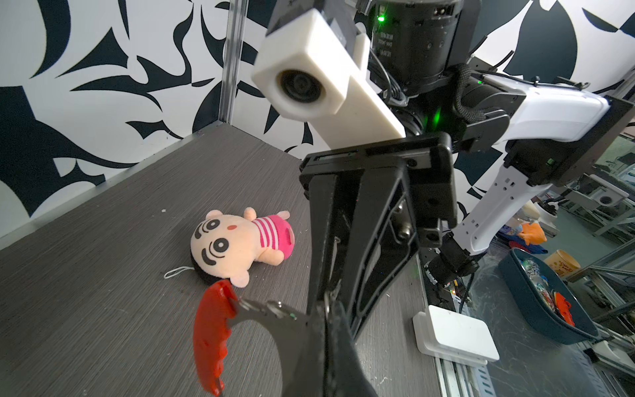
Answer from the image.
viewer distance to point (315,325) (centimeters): 8
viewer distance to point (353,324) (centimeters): 10
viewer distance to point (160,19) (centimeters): 45
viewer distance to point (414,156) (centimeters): 13
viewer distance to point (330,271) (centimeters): 12
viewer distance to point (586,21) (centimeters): 53
